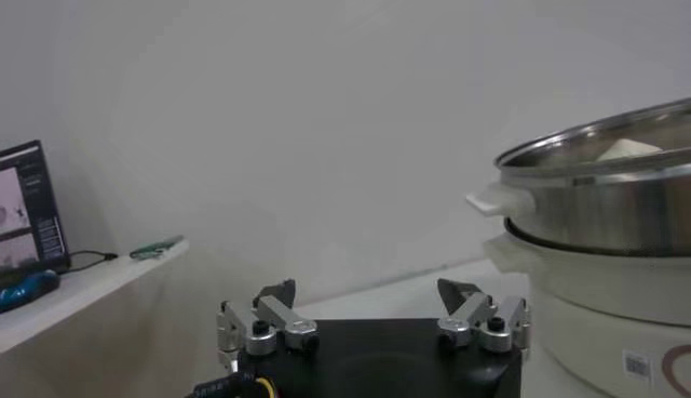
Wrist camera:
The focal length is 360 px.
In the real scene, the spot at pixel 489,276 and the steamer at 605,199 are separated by 38.6 cm, point to point.
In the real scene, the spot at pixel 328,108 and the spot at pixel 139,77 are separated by 38.3 cm, point to point.
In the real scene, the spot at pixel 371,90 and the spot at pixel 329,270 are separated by 36.3 cm, point to point.
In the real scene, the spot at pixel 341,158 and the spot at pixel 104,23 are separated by 53.6 cm, point to point.
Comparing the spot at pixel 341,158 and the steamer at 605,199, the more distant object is the spot at pixel 341,158.
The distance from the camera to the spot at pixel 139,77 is 69.7 cm.
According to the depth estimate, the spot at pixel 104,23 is 68.8 cm from the camera.
